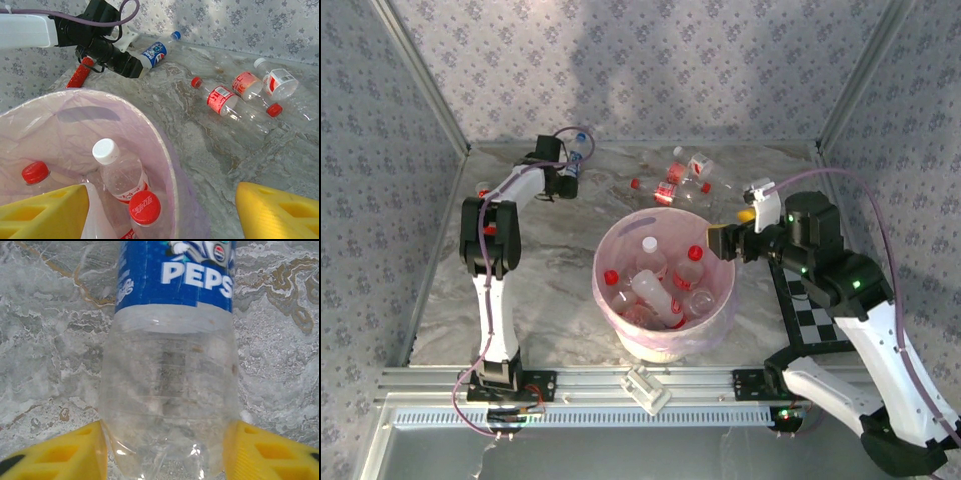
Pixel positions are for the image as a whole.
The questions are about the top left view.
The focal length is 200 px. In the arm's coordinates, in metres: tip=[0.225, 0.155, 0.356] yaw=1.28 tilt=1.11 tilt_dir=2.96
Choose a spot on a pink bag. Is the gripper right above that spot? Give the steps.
Pink bag: pixel (75, 119)
Going straight down, the gripper lands at: (177, 213)
Error right in the image ≈ -0.137 m
Error up in the image ≈ 0.132 m
Image right, in the arm's axes = (cos(yaw), sin(yaw)) = (cos(1.28), sin(1.28)) = (0.287, 0.958)
Image up, in the arm's axes = (-sin(yaw), cos(yaw)) = (-0.958, 0.287)
Move = error right * image right + error up * image up = -0.137 * (0.287, 0.958) + 0.132 * (-0.958, 0.287) = (-0.166, -0.093) m
Target = tip + move = (0.225, 0.155) + (-0.166, -0.093) = (0.059, 0.062) m
Length of the move = sqrt((-0.166)^2 + (-0.093)^2) = 0.190 m
Lined up (within 0.02 m)? 0.190 >= 0.02, so no
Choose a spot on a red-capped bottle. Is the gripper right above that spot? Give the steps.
Red-capped bottle: pixel (144, 206)
Going straight down, the gripper lands at: (177, 213)
Error right in the image ≈ -0.037 m
Error up in the image ≈ 0.018 m
Image right, in the arm's axes = (cos(yaw), sin(yaw)) = (cos(1.28), sin(1.28)) = (0.287, 0.958)
Image up, in the arm's axes = (-sin(yaw), cos(yaw)) = (-0.958, 0.287)
Move = error right * image right + error up * image up = -0.037 * (0.287, 0.958) + 0.018 * (-0.958, 0.287) = (-0.028, -0.030) m
Target = tip + move = (0.225, 0.155) + (-0.028, -0.030) = (0.197, 0.125) m
Length of the move = sqrt((-0.028)^2 + (-0.030)^2) = 0.041 m
Lined up (within 0.02 m)? 0.041 >= 0.02, so no
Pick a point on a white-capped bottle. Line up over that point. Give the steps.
White-capped bottle: pixel (119, 174)
Going straight down, the gripper lands at: (177, 213)
Error right in the image ≈ -0.095 m
Error up in the image ≈ 0.079 m
Image right, in the arm's axes = (cos(yaw), sin(yaw)) = (cos(1.28), sin(1.28)) = (0.287, 0.958)
Image up, in the arm's axes = (-sin(yaw), cos(yaw)) = (-0.958, 0.287)
Move = error right * image right + error up * image up = -0.095 * (0.287, 0.958) + 0.079 * (-0.958, 0.287) = (-0.103, -0.068) m
Target = tip + move = (0.225, 0.155) + (-0.103, -0.068) = (0.122, 0.087) m
Length of the move = sqrt((-0.103)^2 + (-0.068)^2) = 0.123 m
Lined up already (within 0.02 m)? 0.123 >= 0.02, so no
